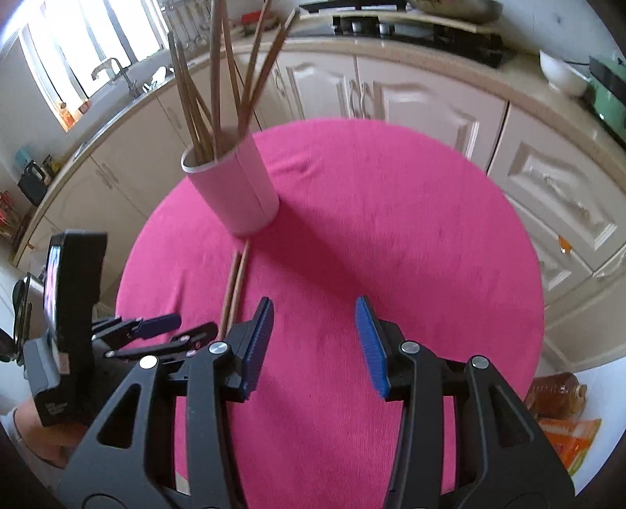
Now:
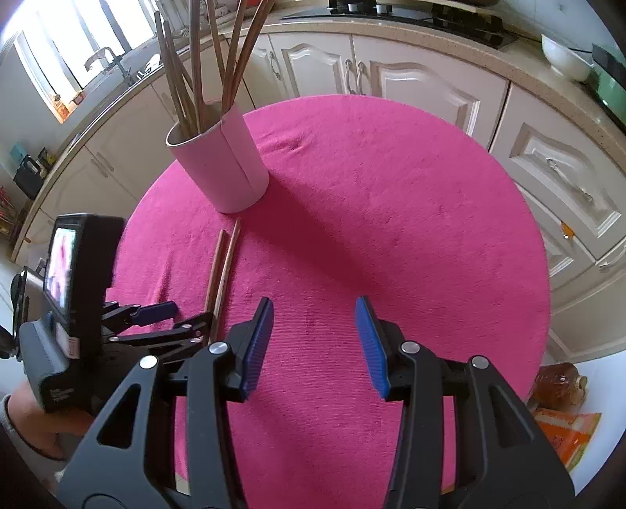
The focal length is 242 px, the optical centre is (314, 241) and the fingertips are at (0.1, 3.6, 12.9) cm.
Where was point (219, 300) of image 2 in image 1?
[232, 318]
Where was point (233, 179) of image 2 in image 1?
[247, 203]
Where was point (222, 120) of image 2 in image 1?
[237, 147]
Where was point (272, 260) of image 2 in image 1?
[284, 281]
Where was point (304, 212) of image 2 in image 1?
[313, 235]
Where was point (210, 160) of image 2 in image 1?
[224, 184]
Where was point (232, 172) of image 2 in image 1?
[245, 196]
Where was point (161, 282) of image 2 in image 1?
[174, 299]
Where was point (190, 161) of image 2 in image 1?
[205, 185]
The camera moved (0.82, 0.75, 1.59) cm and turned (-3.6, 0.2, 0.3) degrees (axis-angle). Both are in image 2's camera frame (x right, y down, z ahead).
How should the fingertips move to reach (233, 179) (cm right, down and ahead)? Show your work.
In image 1: (247, 203)
Lens distortion: too large to triangulate
Depth ≈ 22.9 cm
Right of the camera ≈ -8.2 cm
Down from the camera ≈ -6.3 cm
Offset = (right, down, depth) − fingertips = (-8.2, -6.3, 22.9) − (0.1, 3.6, 12.9) = (-8.3, -9.9, 10.0) cm
Is that point where the fingertips would close? no
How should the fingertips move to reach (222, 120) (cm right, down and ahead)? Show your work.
In image 1: (237, 147)
Lens distortion: too large to triangulate
Depth ≈ 17.9 cm
Right of the camera ≈ -8.0 cm
Down from the camera ≈ -10.5 cm
Offset = (right, down, depth) − fingertips = (-8.0, -10.5, 17.9) − (0.1, 3.6, 12.9) = (-8.1, -14.1, 5.0) cm
Is that point where the fingertips would close? no
